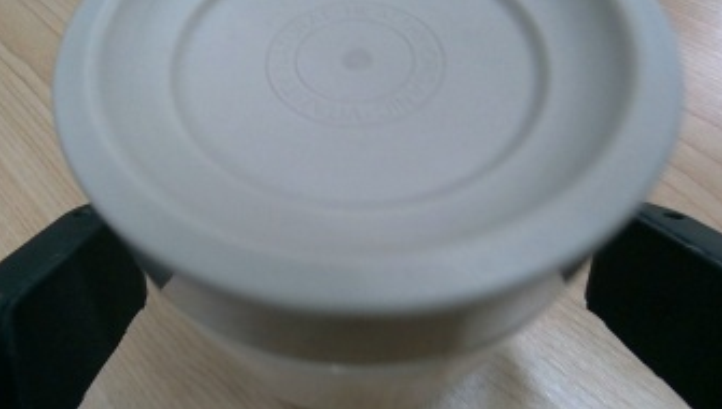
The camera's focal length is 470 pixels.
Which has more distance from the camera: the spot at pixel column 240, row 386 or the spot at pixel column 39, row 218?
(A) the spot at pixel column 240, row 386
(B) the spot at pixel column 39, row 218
(B) the spot at pixel column 39, row 218

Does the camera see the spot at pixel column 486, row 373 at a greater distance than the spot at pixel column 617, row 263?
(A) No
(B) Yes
(B) Yes

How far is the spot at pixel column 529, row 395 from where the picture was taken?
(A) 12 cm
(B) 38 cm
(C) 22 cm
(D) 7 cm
(A) 12 cm

